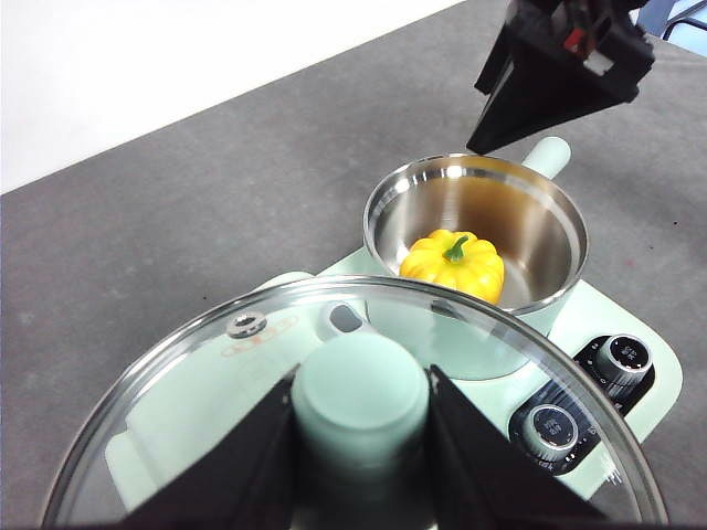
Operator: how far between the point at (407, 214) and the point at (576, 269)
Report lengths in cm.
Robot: 12.8
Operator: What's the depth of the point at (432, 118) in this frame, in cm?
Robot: 68.1
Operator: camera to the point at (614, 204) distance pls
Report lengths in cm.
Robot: 57.2
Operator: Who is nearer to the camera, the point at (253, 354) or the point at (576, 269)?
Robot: point at (253, 354)
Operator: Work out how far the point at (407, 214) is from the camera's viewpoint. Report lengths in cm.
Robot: 39.1
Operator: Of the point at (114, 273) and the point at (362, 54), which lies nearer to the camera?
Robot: point at (114, 273)
